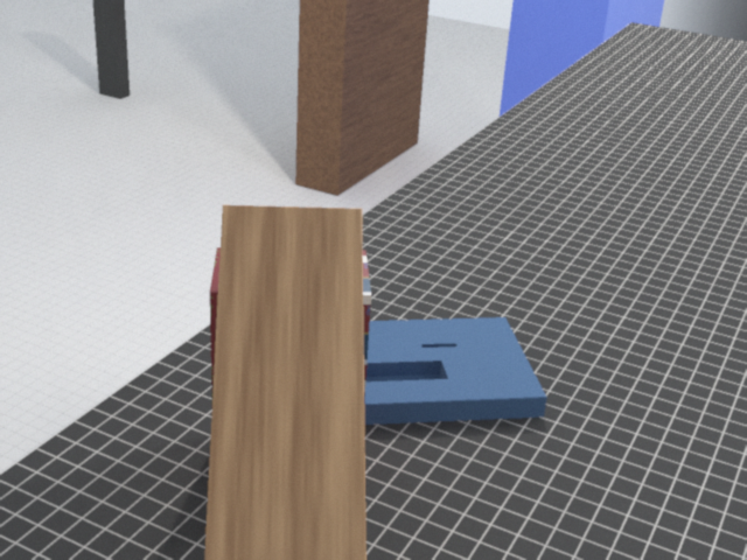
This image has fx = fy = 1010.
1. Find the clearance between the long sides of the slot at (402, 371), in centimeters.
2.0 cm
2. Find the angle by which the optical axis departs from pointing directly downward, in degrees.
62°
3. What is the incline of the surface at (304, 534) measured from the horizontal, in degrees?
38°
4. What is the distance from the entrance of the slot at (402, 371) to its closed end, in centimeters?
1.0 cm
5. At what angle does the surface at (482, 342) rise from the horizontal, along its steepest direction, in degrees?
0°
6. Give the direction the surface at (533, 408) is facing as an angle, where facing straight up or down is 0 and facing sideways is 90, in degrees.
90°
